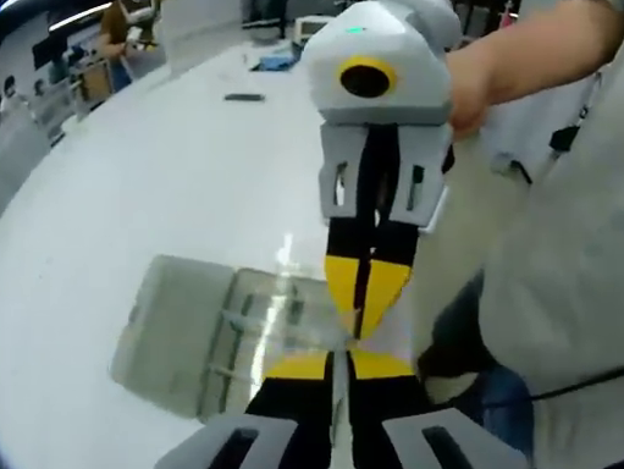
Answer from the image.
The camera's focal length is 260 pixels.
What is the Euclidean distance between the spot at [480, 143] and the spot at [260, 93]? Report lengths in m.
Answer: 2.507 m
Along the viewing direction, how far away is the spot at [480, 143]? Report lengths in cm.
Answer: 218.7 cm
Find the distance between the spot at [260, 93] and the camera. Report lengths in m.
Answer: 0.654 m
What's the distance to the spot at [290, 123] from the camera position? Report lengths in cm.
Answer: 53.7 cm
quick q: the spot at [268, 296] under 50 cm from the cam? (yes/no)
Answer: Yes
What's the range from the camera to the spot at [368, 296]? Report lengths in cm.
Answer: 13.3 cm
